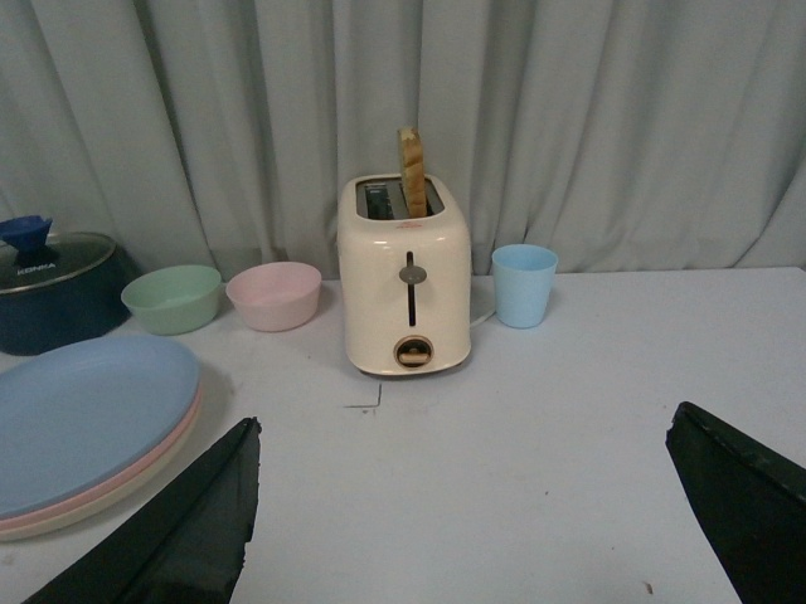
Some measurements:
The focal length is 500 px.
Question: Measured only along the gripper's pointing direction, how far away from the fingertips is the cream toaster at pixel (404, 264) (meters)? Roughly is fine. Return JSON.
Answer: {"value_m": 0.34}

